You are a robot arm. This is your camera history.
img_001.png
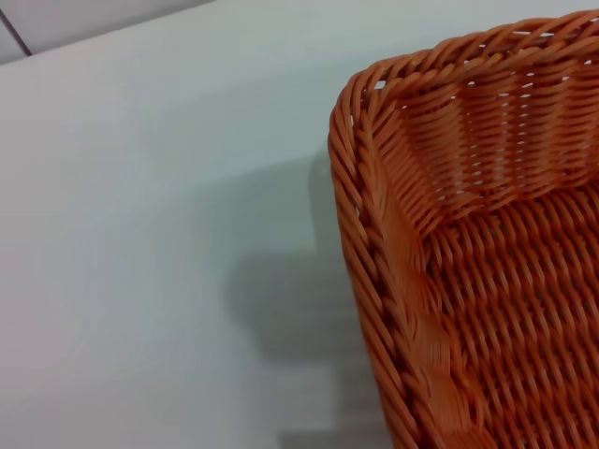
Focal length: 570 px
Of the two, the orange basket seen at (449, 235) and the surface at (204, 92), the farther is the surface at (204, 92).
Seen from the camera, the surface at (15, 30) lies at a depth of 35.7 centimeters.
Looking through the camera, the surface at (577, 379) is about 24.7 centimeters away.
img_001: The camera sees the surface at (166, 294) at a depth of 29.0 centimeters.
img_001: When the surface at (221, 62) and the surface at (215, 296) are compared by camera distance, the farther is the surface at (221, 62).
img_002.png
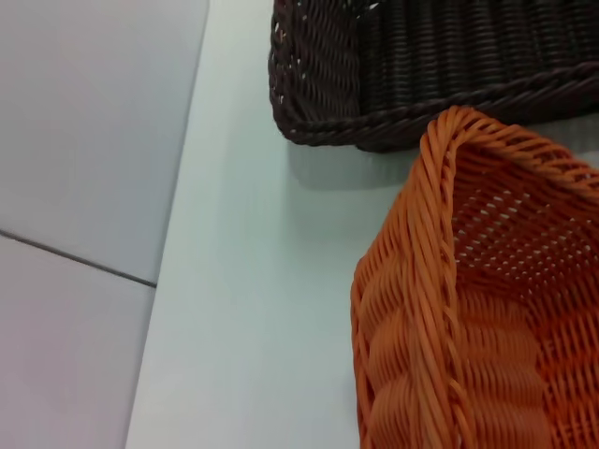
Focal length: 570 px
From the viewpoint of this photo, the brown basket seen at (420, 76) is 42.0 centimeters away.
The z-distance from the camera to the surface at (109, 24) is 48.0 centimeters.
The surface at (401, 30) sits 44.3 centimeters from the camera.
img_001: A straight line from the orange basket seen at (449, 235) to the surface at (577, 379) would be 8.4 centimeters long.
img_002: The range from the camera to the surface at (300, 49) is 39.1 centimeters.
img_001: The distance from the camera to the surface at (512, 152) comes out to 26.6 centimeters.
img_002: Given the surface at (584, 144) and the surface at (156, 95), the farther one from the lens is the surface at (156, 95).
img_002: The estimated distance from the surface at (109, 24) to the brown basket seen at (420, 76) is 26.0 centimeters.
